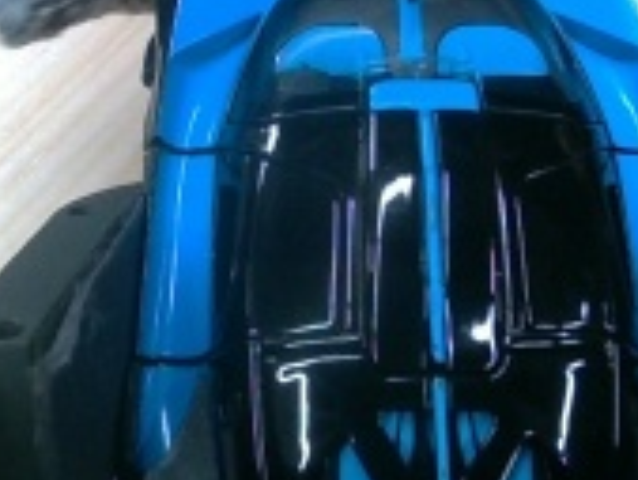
range to pixel (420, 183): 7.6 cm
range to pixel (183, 228): 8.3 cm
range to pixel (156, 345): 8.0 cm
range to pixel (598, 20): 9.0 cm
range to pixel (488, 451): 6.9 cm
range to pixel (481, 69): 8.4 cm
pixel (307, 96) z distance from camera: 8.4 cm
